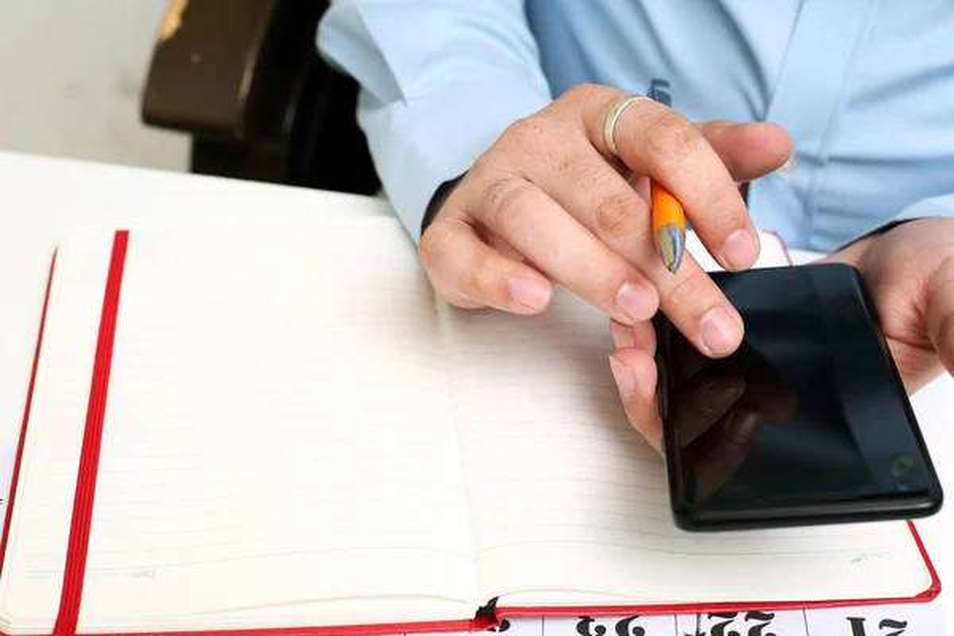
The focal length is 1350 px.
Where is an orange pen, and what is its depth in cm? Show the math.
Position in the image: (667, 202)
Opposite edges: (657, 80), (671, 271)
Apparent span = √((671 − 657)² + (271 − 80)²) = 192 px
Real span ≈ 6.5 cm
Depth = focal length × real span ÷ apparent span = 1350 × 6.5 ÷ 192 = 45.7 cm
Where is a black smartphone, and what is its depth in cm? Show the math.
Position in the image: (792, 411)
Opposite edges: (662, 315), (897, 519)
Apparent span = √((897 − 662)² + (519 − 315)²) = 311 px
Real span ≈ 10.4 cm
Depth = focal length × real span ÷ apparent span = 1350 × 10.4 ÷ 311 = 45.1 cm
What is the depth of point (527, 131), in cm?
51.0
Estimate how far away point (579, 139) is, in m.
0.501
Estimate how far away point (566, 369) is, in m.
0.506
